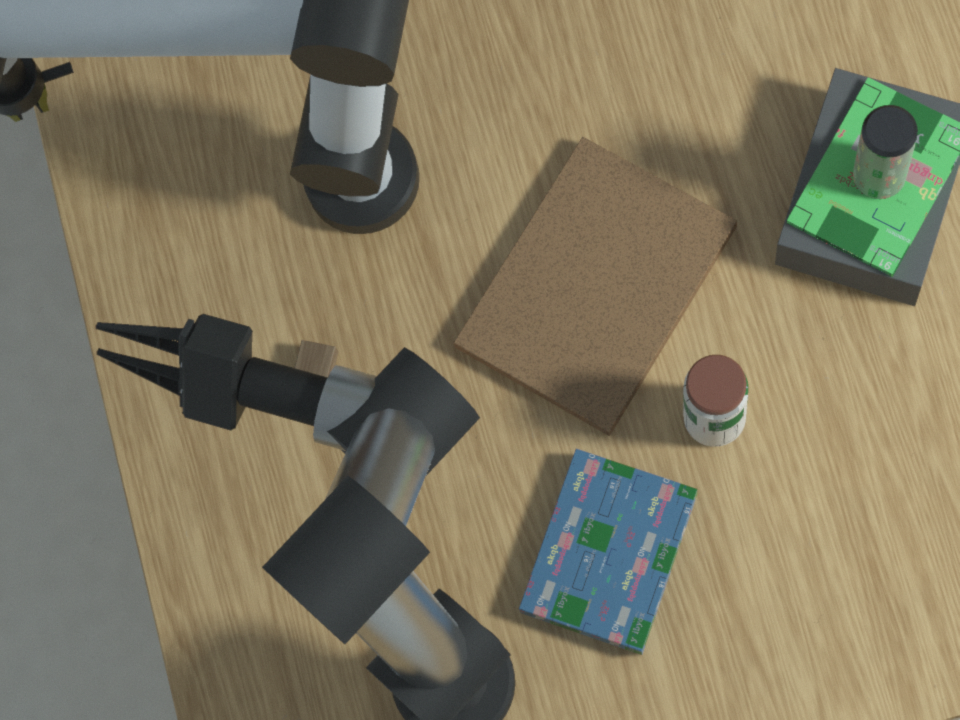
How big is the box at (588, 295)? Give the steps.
Real span ≈ 26.1 cm
Edges: (531, 390), (659, 178)
Span in pixels = √((659 - 531)² + (390 - 178)²) = 248 px
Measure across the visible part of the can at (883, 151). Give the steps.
Real span ≈ 5.3 cm
Edges: (858, 145), (911, 158)
Span in pixels = √((911 - 858)² + (158 - 145)²) = 55 px
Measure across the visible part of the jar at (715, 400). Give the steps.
Real span ≈ 6.0 cm
Edges: (684, 397), (746, 403)
Span in pixels = √((746 - 684)² + (403 - 397)²) = 62 px
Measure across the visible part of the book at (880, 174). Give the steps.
Real span ≈ 17.4 cm
Edges: (839, 249), (920, 103)
Span in pixels = √((920 - 839)² + (249 - 103)²) = 167 px
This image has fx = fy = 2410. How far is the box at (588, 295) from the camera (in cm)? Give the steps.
Depth = focal length · real span / span in pixels = 2410 · 26.1 / 248 = 253.6 cm
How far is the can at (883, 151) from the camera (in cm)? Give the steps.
Depth = focal length · real span / span in pixels = 2410 · 5.3 / 55 = 232.2 cm
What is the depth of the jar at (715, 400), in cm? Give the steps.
Depth = focal length · real span / span in pixels = 2410 · 6.0 / 62 = 233.2 cm
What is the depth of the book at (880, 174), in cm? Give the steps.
Depth = focal length · real span / span in pixels = 2410 · 17.4 / 167 = 251.1 cm
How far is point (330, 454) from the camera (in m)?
2.478
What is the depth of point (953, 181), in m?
2.421
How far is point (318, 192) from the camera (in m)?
2.514
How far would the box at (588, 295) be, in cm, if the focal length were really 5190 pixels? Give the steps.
Depth = focal length · real span / span in pixels = 5190 · 26.1 / 248 = 546.2 cm
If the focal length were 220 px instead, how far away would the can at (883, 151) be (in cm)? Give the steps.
Depth = focal length · real span / span in pixels = 220 · 5.3 / 55 = 21.2 cm
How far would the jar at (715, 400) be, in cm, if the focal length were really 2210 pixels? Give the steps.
Depth = focal length · real span / span in pixels = 2210 · 6.0 / 62 = 213.9 cm
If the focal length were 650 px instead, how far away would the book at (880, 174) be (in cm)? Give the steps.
Depth = focal length · real span / span in pixels = 650 · 17.4 / 167 = 67.7 cm
